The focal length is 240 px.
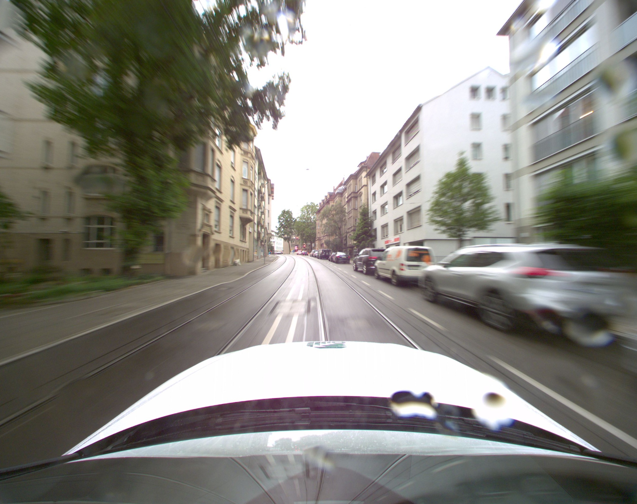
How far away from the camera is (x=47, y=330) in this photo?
16.5 feet

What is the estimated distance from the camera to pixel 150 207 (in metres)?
11.3

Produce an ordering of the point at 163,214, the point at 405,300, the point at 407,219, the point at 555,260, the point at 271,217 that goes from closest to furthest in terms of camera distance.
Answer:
the point at 555,260
the point at 405,300
the point at 163,214
the point at 407,219
the point at 271,217

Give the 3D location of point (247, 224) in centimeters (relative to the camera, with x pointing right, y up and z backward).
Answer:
(-940, 320, -2978)

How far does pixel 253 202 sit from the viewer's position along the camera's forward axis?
3514cm

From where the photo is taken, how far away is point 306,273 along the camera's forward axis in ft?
56.4

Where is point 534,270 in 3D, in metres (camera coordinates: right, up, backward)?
(3.71, -0.34, -4.17)

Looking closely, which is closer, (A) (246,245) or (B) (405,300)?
(B) (405,300)

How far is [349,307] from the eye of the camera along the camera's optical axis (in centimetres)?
676

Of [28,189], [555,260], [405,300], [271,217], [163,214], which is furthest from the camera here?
[271,217]

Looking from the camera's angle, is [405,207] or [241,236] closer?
[405,207]

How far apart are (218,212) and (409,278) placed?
1746 centimetres

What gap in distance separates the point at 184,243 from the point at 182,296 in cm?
894

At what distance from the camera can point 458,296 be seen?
6.02m

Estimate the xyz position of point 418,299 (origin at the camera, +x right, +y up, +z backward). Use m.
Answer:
(3.12, -1.56, -7.75)

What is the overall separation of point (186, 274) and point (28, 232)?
1069 centimetres

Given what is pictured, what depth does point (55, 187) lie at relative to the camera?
16142 mm

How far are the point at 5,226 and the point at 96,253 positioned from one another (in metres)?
3.99

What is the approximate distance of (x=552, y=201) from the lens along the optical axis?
24.3 feet

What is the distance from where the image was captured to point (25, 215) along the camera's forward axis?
15.9m

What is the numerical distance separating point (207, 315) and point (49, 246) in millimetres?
18667

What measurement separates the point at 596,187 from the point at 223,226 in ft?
74.0
